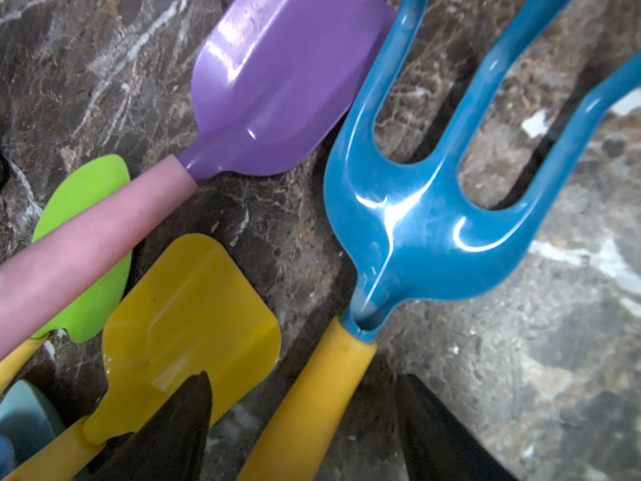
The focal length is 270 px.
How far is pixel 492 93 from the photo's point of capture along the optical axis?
97 millimetres

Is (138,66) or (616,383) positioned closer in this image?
(616,383)

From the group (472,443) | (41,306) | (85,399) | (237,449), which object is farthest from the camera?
(85,399)

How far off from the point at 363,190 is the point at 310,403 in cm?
6.7

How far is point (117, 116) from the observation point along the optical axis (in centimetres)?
13.8

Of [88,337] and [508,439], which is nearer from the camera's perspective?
[508,439]

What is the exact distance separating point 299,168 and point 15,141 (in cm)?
19.4

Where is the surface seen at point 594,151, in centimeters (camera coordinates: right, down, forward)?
(8.9, -2.7, 9.3)

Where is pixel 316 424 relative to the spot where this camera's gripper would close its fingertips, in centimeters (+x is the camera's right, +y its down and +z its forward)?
(0.5, 0.7, -0.9)

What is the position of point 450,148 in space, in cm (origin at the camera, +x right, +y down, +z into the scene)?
(4.4, -2.9, 9.5)

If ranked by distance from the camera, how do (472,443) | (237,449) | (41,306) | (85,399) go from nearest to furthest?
1. (472,443)
2. (41,306)
3. (237,449)
4. (85,399)

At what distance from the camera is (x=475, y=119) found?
0.316 feet

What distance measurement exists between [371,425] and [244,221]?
3.72 inches

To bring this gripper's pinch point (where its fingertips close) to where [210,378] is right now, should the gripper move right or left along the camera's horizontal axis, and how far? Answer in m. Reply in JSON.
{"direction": "left", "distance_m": 0.044}

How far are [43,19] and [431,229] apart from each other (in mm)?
250

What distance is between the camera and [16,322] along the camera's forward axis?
0.085m

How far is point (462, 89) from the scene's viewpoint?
10.2 cm

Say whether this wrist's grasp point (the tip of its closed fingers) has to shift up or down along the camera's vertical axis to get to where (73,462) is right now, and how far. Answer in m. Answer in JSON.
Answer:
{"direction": "down", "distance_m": 0.045}

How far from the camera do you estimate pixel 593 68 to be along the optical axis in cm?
9.3

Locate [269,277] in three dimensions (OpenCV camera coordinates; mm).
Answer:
(-23, 15, 119)

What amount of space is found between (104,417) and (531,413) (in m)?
0.175

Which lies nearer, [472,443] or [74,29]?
[472,443]

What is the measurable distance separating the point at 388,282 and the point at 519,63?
0.085m

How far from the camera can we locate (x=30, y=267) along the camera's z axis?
87 millimetres

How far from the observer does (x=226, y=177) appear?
0.405 feet

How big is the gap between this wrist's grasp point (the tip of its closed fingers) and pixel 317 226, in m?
0.057

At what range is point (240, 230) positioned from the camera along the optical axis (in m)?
0.122
